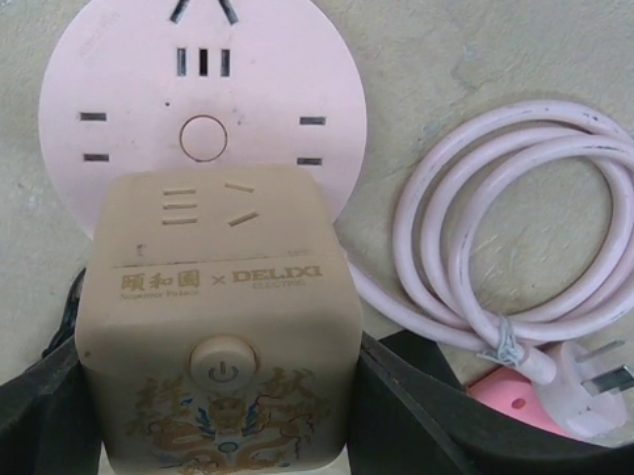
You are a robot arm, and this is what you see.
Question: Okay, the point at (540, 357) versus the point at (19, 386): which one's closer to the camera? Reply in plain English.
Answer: The point at (19, 386) is in front.

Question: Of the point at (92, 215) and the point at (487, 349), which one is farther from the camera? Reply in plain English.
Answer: My answer is the point at (487, 349).

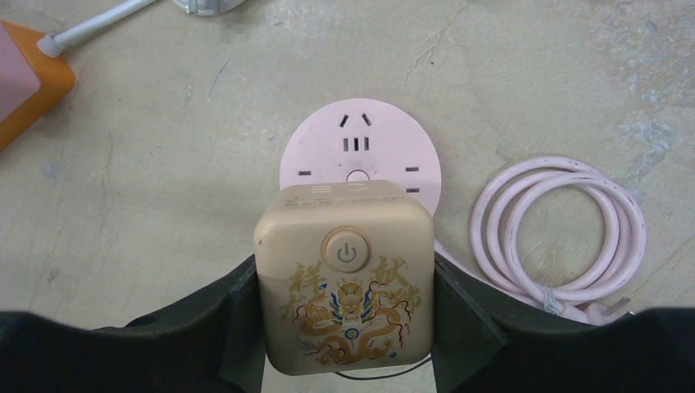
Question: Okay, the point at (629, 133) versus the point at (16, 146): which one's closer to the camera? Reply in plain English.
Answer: The point at (629, 133) is in front.

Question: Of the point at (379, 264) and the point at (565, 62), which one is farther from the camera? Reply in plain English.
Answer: My answer is the point at (565, 62).

